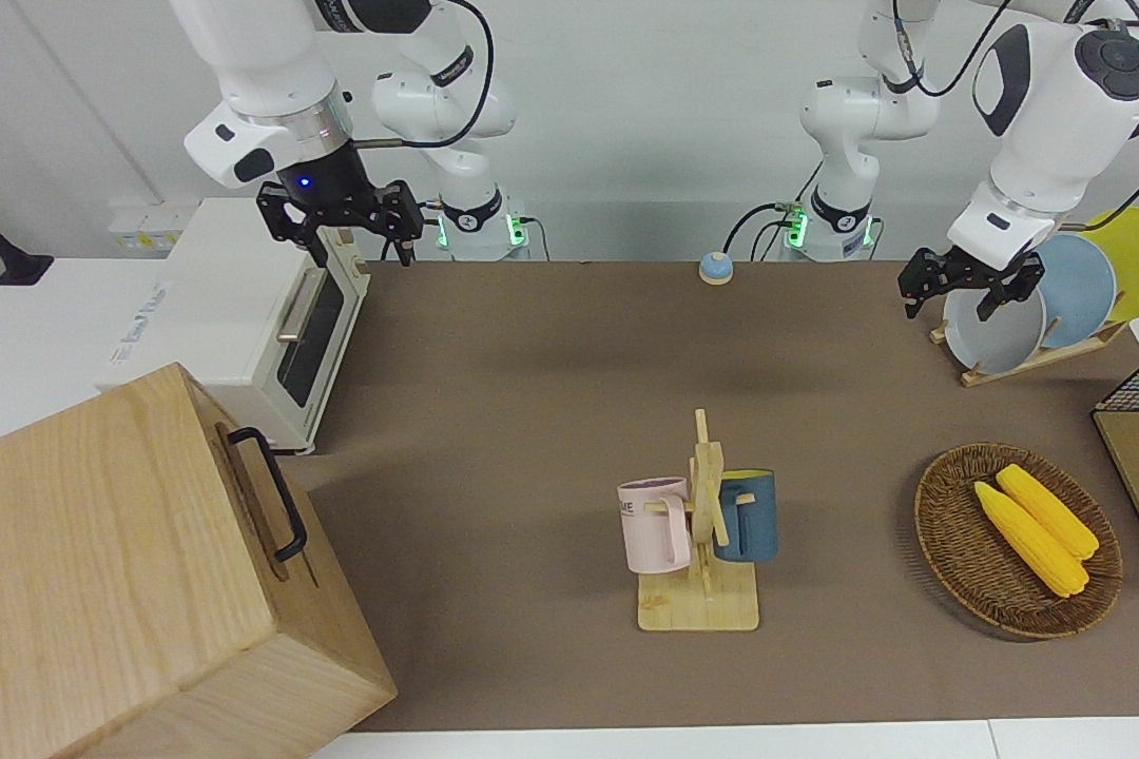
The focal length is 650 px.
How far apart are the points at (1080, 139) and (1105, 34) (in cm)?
8.5
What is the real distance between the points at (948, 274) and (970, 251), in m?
0.108
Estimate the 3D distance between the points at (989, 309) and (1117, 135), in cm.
28.1
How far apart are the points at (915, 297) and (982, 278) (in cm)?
7.4
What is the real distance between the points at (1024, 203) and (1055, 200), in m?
0.025
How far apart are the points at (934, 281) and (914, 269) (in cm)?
3.3
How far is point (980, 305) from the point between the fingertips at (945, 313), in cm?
4.4
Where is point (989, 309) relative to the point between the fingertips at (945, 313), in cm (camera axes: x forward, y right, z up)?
-2.5, 4.4, 0.3
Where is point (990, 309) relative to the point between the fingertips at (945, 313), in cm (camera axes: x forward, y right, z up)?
-2.5, 4.6, 0.3
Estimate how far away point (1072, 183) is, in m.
0.592
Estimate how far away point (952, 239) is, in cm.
64.7
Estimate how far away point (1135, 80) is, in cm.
52.1
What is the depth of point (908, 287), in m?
0.764
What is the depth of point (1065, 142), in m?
0.557
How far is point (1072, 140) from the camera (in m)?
0.554
